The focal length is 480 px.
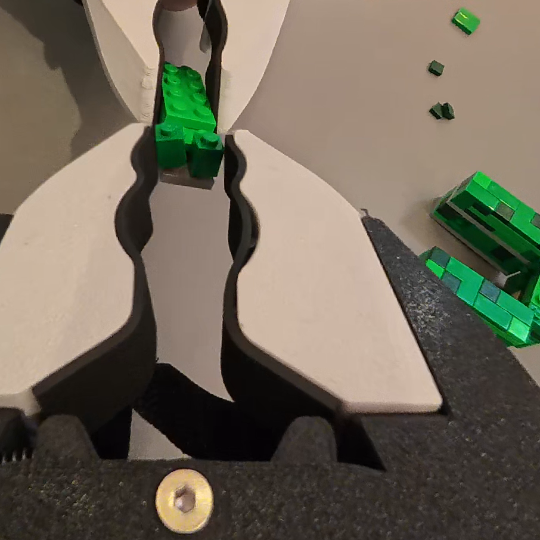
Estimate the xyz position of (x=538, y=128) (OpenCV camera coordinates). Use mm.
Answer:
(166, -95, 325)

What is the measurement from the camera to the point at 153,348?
0.294 ft

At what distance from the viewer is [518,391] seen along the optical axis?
0.076 m

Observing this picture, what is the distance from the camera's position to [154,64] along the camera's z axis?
132mm

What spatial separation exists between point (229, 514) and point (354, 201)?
224 millimetres

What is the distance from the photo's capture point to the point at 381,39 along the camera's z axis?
0.983ft

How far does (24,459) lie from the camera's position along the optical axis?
0.217 feet

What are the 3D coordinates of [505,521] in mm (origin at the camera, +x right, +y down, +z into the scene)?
(24, 25, 64)

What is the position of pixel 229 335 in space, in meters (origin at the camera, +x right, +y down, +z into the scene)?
(-0.007, 0.009, 0.076)

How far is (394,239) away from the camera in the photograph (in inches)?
3.74

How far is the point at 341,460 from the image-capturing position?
74mm

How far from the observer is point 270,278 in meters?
0.084

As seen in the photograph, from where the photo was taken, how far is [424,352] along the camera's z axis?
78 mm
